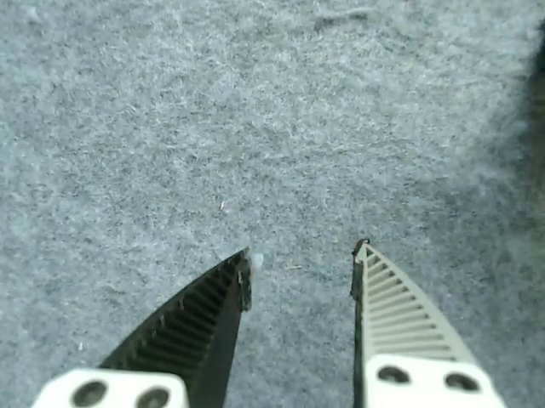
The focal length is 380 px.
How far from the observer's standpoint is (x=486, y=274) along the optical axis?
0.15 metres

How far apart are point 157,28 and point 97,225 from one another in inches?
3.18

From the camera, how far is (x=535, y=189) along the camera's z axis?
14.6 centimetres

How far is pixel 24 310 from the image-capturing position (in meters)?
0.16

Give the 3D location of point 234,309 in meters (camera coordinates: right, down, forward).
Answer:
(-0.011, 0.031, 0.115)

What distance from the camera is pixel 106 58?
5.92 inches

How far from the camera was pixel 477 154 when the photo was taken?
0.15m

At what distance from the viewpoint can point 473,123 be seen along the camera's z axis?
14.5 cm

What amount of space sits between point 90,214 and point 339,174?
0.10 m

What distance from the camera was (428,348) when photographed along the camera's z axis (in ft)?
0.27

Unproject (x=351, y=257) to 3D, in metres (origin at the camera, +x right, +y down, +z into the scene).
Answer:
(0.031, 0.021, 0.150)

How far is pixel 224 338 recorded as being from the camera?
4.05 inches

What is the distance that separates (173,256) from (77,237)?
39mm

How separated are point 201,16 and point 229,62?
20mm

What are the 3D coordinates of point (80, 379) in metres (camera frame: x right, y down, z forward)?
(-0.036, 0.033, 0.073)

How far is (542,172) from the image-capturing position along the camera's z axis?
0.14 meters

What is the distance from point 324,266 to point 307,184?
0.109 ft

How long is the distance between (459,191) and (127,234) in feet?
0.43
